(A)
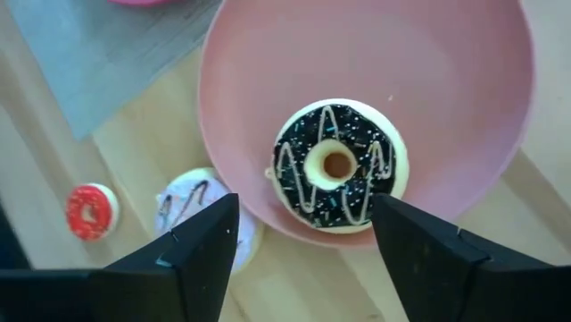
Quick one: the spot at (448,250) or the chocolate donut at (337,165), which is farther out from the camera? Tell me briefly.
The chocolate donut at (337,165) is more distant.

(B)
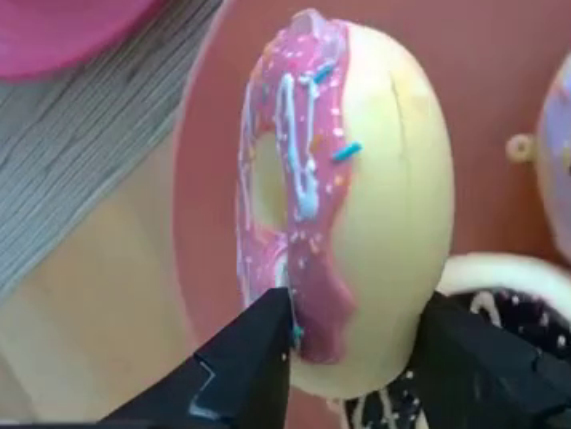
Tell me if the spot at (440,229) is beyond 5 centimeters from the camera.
yes

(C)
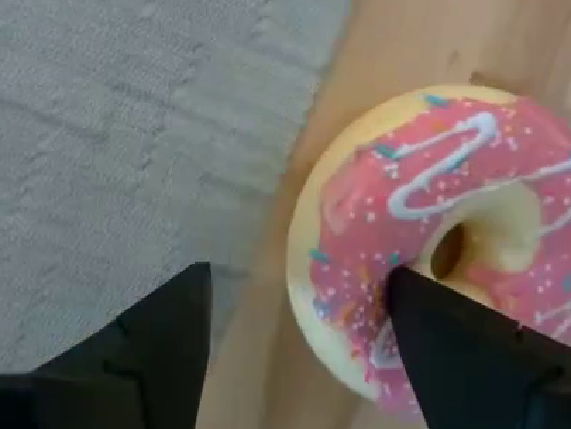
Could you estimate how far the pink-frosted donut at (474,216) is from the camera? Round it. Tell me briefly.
Close to 12 centimeters.

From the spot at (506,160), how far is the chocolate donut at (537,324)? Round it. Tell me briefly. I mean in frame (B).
It's about 5 centimeters.

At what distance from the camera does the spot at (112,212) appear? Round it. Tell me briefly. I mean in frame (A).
It's roughly 25 centimeters from the lens.

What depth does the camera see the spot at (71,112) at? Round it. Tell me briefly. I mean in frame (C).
Around 9 centimeters.

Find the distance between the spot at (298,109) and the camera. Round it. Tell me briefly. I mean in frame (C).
It's 11 centimeters away.

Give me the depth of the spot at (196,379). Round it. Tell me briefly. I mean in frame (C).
Close to 9 centimeters.

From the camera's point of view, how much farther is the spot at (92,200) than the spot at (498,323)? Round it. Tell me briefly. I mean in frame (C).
Roughly 2 centimeters farther from the camera.

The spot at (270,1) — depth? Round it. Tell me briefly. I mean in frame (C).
Roughly 10 centimeters.

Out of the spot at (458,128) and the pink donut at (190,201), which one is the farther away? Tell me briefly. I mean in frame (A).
The pink donut at (190,201) is deeper.

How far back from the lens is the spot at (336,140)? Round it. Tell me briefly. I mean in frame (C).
About 11 centimeters.

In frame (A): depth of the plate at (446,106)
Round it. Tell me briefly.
About 18 centimeters.

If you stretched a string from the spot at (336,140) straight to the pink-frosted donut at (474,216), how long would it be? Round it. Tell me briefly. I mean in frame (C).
~4 centimeters

